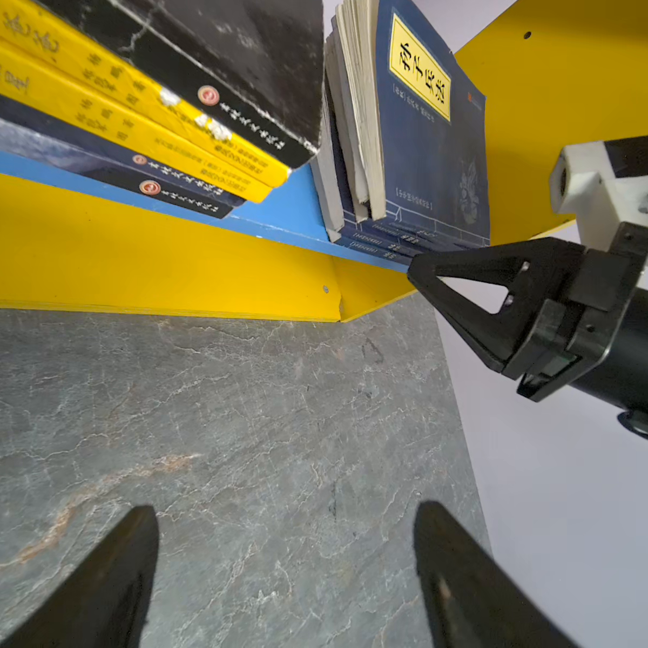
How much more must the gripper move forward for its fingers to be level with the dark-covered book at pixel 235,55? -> 71 mm
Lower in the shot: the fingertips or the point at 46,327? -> the fingertips
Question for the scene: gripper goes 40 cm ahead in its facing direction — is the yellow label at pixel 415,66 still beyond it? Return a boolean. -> false
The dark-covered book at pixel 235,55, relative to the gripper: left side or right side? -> left
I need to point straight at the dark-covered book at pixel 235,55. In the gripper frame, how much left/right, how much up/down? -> left 12 mm; up 105 mm
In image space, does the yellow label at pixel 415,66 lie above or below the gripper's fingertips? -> above
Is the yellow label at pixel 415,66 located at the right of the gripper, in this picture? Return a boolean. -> true
